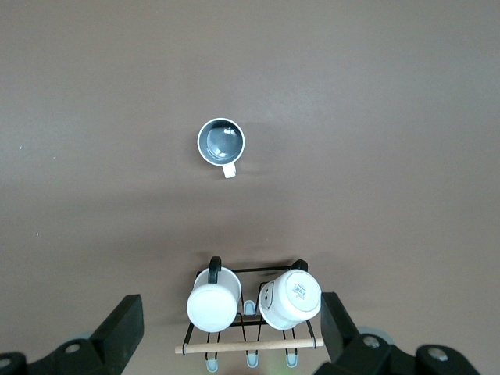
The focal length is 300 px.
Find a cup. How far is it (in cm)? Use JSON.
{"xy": [221, 138], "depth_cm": 60.5}
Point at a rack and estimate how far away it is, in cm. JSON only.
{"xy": [247, 318], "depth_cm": 64.8}
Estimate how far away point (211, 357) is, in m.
0.603
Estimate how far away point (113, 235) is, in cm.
65.1
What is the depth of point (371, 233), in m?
0.651
